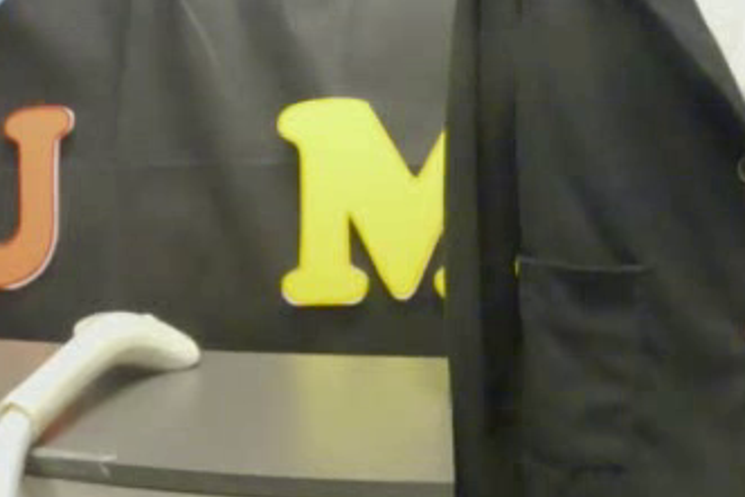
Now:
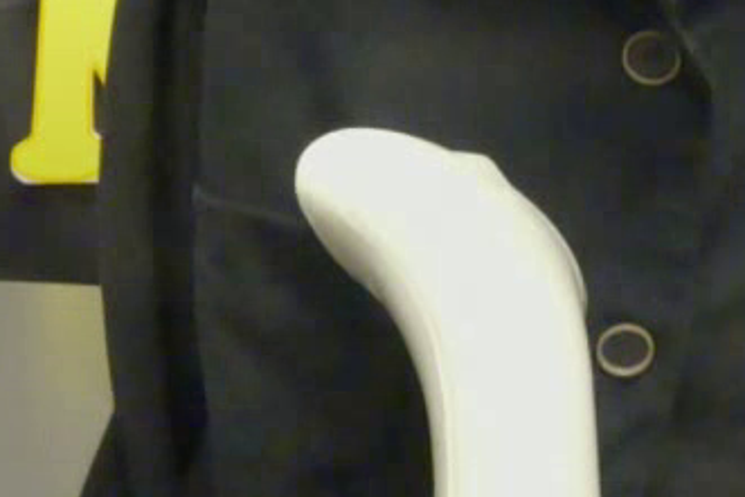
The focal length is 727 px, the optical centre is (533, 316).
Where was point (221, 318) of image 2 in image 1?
[544, 318]
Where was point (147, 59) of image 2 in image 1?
[473, 188]
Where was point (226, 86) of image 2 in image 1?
[534, 198]
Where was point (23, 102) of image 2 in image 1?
[291, 240]
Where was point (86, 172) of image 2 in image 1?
[348, 294]
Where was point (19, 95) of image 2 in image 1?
[286, 235]
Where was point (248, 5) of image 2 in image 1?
[543, 156]
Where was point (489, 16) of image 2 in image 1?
[666, 156]
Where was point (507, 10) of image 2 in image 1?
[674, 152]
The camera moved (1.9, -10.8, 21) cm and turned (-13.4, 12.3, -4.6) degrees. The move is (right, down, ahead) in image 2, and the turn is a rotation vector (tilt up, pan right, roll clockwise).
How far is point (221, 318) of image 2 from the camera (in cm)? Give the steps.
Match in image 1: (544, 318)
Lens distortion: too large to triangulate
Estimated depth ≈ 22.9 cm
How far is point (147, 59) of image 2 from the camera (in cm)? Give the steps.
Match in image 1: (473, 188)
Lens distortion: too large to triangulate
Estimated depth ≈ 21.8 cm
